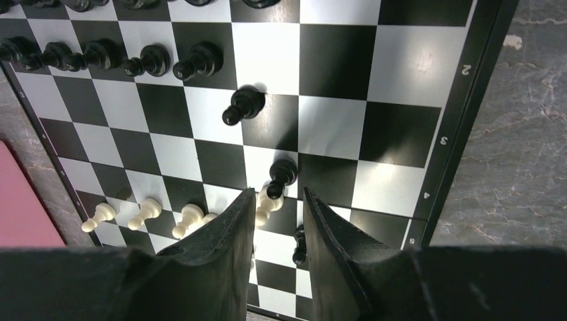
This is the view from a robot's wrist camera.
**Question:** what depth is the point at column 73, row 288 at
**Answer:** 3.1 cm.

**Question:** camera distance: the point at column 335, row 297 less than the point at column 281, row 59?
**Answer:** Yes.

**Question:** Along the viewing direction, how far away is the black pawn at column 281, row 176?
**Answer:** 15.9 cm.

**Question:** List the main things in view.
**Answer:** Chessboard, black chess pieces, cream chess pieces, black gripper fingers, grey surface, pink object

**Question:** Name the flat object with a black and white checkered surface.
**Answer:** A chessboard

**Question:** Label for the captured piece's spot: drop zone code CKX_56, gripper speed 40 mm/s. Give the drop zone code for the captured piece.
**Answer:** The drop zone code for the captured piece is CKX_56.

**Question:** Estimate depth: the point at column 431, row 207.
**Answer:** 15.0 cm.

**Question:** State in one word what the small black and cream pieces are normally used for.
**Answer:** Chess

